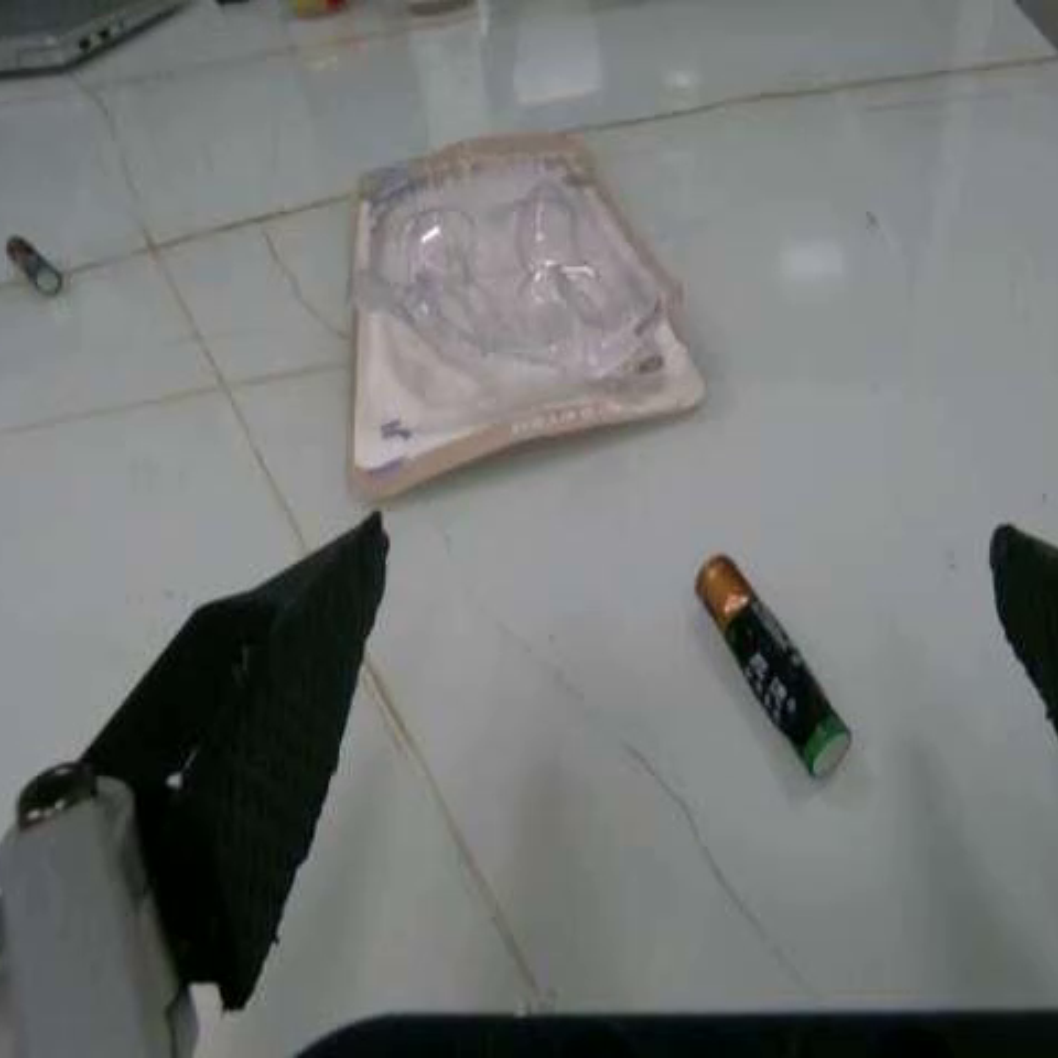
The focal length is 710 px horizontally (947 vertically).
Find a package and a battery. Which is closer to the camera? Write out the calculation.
Package: at (514, 296), depth ≈ 24.1 cm
Battery: at (774, 666), depth ≈ 12.8 cm
Compare the depths: 12.8 < 24.1
Answer: battery
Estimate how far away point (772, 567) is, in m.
0.15
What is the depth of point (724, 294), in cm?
22.5
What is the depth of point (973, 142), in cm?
27.7
